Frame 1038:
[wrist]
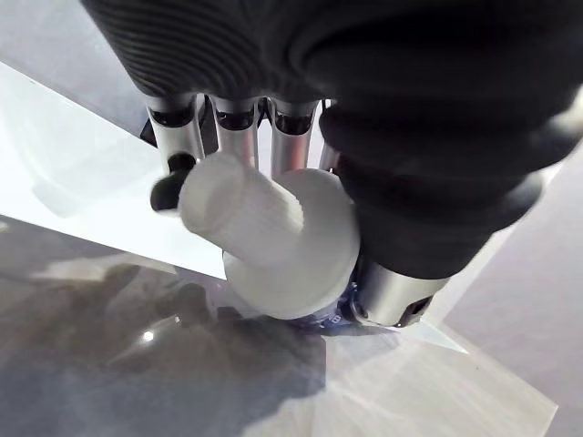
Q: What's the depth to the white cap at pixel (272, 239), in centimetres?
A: about 8.8 cm
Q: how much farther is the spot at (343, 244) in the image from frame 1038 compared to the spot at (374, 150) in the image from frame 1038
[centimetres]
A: about 2.3 cm
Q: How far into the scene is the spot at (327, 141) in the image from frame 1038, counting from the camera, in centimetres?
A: about 6.0 cm
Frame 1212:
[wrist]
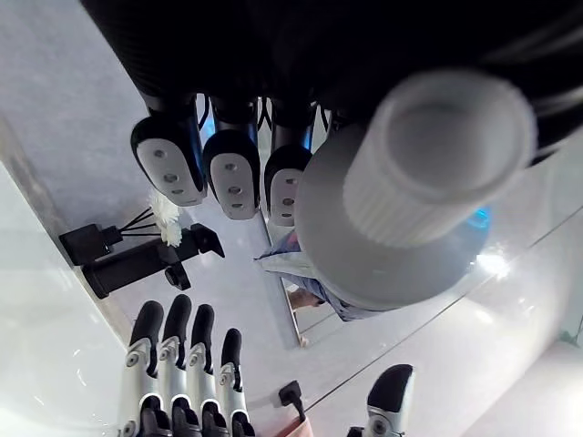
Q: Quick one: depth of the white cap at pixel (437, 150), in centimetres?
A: about 4.6 cm
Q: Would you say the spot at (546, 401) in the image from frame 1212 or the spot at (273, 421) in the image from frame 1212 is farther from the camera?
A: the spot at (546, 401) in the image from frame 1212
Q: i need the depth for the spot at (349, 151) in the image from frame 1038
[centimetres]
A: about 5.4 cm
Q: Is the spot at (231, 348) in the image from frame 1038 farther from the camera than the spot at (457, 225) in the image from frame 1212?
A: yes
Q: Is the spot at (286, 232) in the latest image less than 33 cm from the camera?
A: no
